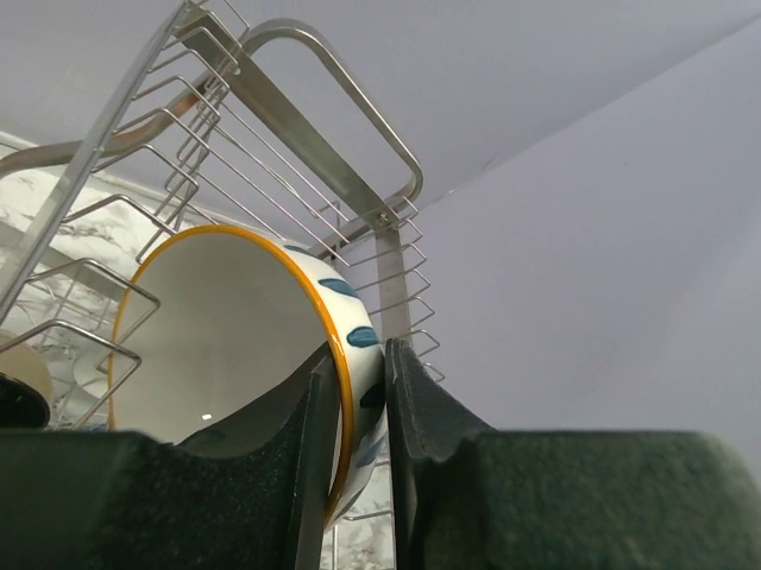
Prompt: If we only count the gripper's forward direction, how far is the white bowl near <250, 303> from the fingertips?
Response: roughly 32 mm

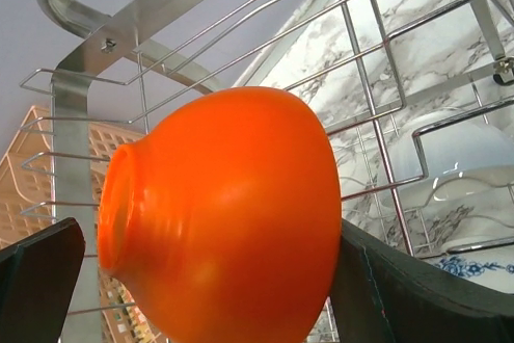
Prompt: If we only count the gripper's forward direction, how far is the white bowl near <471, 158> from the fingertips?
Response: roughly 132 mm

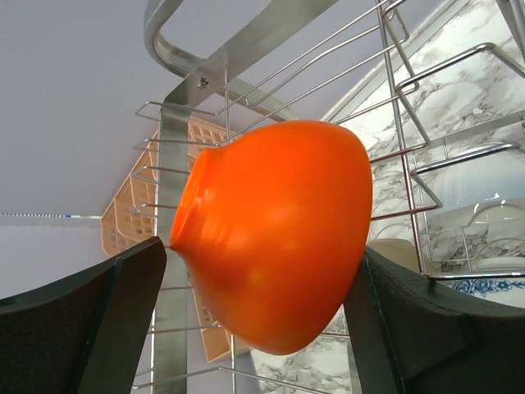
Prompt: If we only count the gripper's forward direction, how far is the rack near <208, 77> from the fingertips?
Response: roughly 150 mm

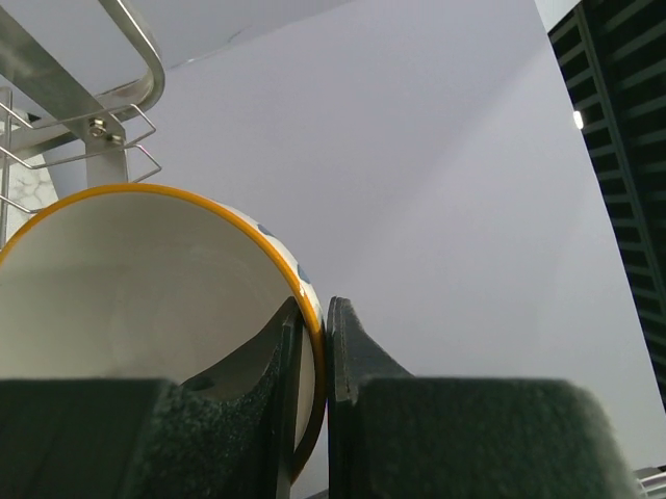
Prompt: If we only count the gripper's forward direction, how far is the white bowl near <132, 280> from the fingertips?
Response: roughly 12 mm

